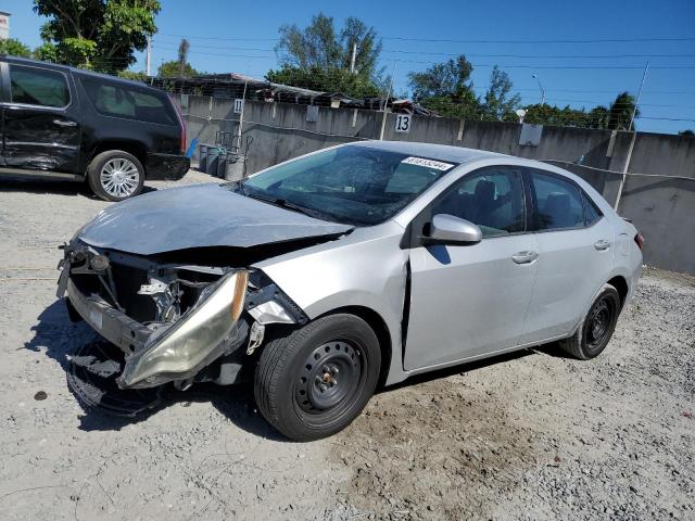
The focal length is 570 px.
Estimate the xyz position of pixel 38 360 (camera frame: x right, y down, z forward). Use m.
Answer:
(-1.97, 0.64, 3.62)

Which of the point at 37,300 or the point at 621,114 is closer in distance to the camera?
the point at 37,300

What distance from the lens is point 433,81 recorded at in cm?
5150

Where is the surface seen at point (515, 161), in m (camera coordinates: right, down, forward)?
(1.22, -0.72, 4.13)

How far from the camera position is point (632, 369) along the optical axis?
5.00 metres

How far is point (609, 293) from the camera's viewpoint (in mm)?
4918

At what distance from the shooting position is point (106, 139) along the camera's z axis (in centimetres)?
859

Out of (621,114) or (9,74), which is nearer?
(9,74)

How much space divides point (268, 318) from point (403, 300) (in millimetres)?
846

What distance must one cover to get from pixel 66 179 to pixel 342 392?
7.11m

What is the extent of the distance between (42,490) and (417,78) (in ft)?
175

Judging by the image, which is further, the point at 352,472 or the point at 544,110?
the point at 544,110

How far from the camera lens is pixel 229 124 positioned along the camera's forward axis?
19391mm

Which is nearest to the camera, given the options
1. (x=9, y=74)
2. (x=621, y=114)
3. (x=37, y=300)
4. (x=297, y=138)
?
(x=37, y=300)

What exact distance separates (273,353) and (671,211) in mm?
9094

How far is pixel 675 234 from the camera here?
9.65 meters

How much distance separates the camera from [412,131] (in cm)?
1362

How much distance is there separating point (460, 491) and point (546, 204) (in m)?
2.25

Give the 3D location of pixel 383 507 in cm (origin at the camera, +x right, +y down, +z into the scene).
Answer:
(17, 118, 270)

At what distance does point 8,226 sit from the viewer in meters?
6.64

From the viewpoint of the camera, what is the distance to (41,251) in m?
5.87

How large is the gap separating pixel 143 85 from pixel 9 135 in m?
2.24

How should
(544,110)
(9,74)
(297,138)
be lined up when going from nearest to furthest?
1. (9,74)
2. (297,138)
3. (544,110)
